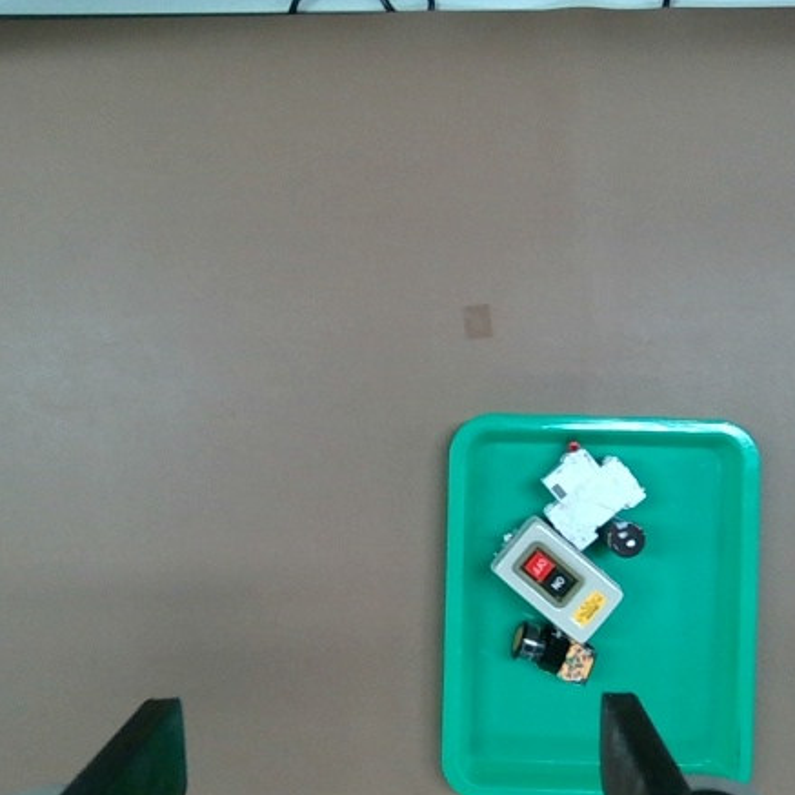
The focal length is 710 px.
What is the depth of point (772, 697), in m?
0.620
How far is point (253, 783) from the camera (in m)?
0.631
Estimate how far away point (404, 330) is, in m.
0.629
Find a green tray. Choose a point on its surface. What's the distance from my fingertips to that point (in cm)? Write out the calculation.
Where the fingertips would meet: at (396, 709), depth ≈ 16.4 cm
Green tray: at (521, 730), depth ≈ 62.2 cm
Ahead = object depth - fingertip depth = 62.2 - 16.4 = 45.8 cm
Right of the fingertips ≈ 8.2 cm
Down from the fingertips ≈ 19.3 cm
Total distance = √(ahead² + right² + down²) = √(45.8² + 8.2² + 19.3²) = 50.4 cm
